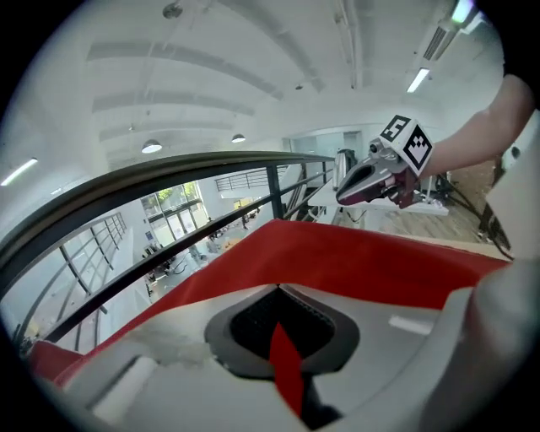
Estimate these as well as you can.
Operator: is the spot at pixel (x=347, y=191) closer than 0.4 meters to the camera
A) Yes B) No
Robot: A) Yes
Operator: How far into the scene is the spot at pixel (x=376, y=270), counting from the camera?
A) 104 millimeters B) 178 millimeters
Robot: B) 178 millimeters
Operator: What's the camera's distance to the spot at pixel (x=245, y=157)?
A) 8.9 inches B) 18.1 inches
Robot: B) 18.1 inches
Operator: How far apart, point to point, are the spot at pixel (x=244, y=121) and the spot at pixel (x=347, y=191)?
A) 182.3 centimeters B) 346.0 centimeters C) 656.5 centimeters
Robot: C) 656.5 centimeters
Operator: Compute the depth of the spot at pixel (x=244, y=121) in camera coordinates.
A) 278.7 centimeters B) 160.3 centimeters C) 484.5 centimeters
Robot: C) 484.5 centimeters
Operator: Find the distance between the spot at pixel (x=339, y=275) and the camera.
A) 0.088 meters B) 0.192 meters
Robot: B) 0.192 meters
